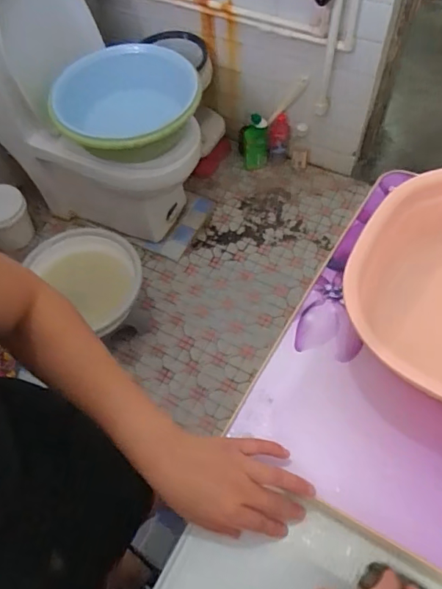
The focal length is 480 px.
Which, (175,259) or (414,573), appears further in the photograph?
(175,259)

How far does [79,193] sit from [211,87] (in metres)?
0.658

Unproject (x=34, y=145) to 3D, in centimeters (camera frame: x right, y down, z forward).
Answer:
(-58.3, -46.7, 145.4)

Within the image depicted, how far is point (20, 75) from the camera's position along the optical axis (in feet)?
4.236

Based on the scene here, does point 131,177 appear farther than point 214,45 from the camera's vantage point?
No

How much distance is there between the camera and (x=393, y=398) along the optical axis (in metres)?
0.513

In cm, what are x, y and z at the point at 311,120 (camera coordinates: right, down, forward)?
(32.3, -62.3, 170.5)

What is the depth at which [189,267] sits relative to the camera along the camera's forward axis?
1.699 metres

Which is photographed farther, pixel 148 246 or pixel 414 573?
pixel 148 246

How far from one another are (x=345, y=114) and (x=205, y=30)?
0.571 m

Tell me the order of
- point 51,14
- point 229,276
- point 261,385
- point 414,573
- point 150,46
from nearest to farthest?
1. point 414,573
2. point 261,385
3. point 51,14
4. point 150,46
5. point 229,276

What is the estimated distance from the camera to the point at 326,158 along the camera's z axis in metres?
1.820

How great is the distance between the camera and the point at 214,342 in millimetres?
1556

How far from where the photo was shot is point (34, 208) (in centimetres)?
182.1

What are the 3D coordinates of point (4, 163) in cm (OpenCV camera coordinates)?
(-79.0, -47.6, 168.7)

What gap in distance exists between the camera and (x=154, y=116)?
157.1 centimetres

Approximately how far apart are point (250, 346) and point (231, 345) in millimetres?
59

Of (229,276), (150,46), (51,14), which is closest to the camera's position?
(51,14)

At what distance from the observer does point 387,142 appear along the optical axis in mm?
2008

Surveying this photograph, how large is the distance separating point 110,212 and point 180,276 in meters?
0.392

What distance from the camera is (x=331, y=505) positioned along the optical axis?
46.7 centimetres

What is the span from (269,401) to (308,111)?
1.408 metres

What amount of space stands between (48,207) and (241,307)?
0.850 meters
